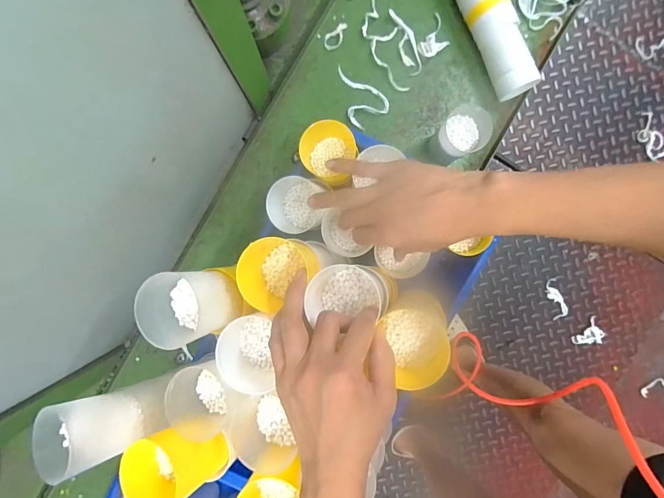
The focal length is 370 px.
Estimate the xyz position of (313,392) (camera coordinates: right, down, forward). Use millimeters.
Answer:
(-13, 100, 261)

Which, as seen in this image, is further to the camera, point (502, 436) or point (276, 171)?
point (502, 436)

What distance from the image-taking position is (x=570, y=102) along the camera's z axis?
0.991 meters

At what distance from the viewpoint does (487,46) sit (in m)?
0.565

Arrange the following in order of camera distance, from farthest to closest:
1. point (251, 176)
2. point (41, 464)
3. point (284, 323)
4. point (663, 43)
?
point (663, 43)
point (251, 176)
point (41, 464)
point (284, 323)

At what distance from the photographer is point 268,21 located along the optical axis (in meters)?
0.513

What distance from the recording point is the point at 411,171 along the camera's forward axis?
0.320m

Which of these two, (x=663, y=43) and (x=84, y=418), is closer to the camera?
(x=84, y=418)

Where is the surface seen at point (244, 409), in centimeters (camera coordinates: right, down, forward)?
(-7.7, 14.1, 32.9)

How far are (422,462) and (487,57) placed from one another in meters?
0.962

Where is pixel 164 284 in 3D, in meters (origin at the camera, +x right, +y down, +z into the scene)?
(-0.146, 0.031, 0.330)

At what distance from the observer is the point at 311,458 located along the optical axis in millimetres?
264

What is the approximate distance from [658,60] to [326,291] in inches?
48.04

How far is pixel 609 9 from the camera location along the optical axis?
0.992 meters

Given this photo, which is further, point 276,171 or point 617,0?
point 617,0

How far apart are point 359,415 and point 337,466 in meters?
0.036

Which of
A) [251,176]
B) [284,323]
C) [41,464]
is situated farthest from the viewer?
[251,176]

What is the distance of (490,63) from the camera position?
57.0cm

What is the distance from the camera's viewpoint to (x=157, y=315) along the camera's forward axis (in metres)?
0.326

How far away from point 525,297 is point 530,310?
39mm

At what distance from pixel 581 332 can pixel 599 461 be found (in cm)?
59.9

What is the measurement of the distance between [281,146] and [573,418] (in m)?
0.596

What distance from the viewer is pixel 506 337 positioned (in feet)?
3.300
